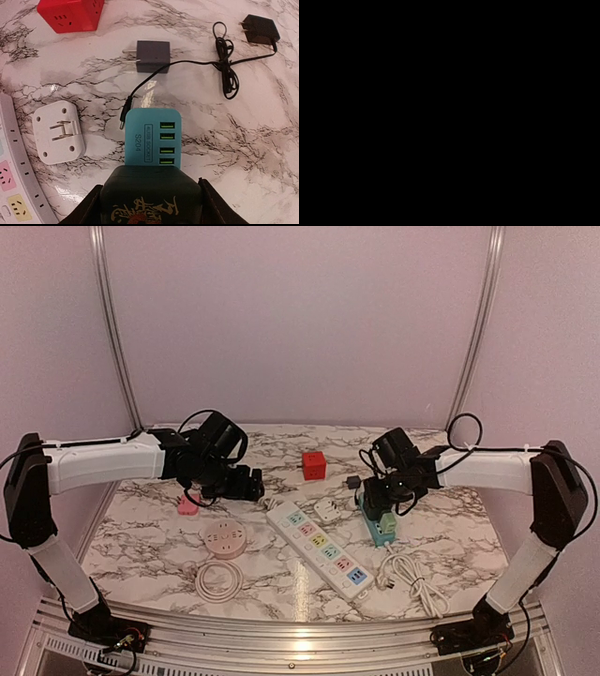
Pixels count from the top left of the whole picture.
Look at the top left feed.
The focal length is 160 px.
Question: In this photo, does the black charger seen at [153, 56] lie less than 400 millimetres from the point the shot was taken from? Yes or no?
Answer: Yes

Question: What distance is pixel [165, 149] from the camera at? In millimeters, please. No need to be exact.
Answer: 136 millimetres

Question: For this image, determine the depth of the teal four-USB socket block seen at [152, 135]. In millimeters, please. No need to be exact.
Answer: 138 millimetres

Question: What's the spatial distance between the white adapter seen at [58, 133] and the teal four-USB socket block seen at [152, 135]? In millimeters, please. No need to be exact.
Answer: 97 millimetres

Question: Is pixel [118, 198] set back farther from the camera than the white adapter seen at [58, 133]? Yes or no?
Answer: No

